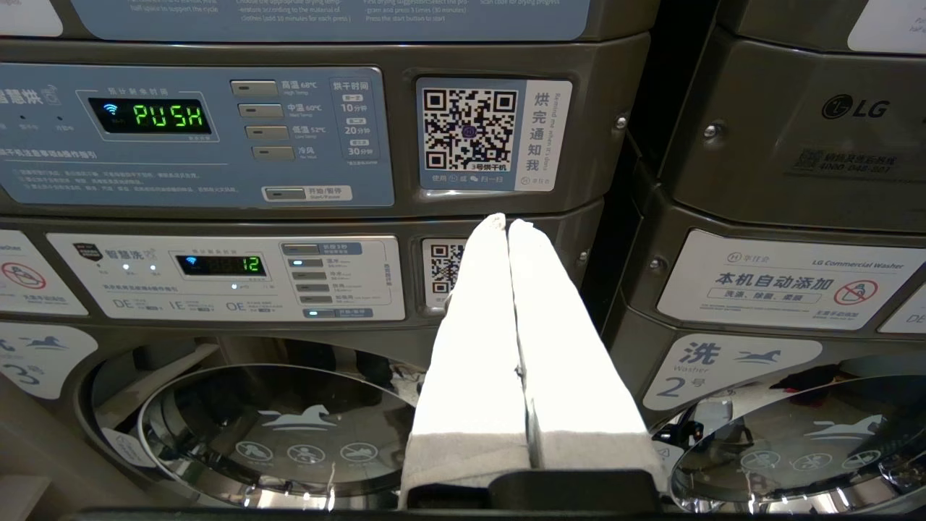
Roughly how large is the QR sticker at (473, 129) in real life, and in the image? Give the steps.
Actual span: about 6.1 cm
Edges: (424, 128), (515, 131)
Apparent span = sqrt((515 - 424)^2 + (131 - 128)^2) = 91 px
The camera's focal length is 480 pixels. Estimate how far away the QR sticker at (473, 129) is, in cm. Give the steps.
Distance = focal length * actual span / apparent span = 480 * 6.1 / 91 = 32.2 cm
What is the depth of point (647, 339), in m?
0.498
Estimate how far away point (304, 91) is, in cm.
29.4
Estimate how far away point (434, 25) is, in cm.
27.2
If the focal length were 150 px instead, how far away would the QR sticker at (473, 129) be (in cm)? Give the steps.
Distance = focal length * actual span / apparent span = 150 * 6.1 / 91 = 10.1 cm
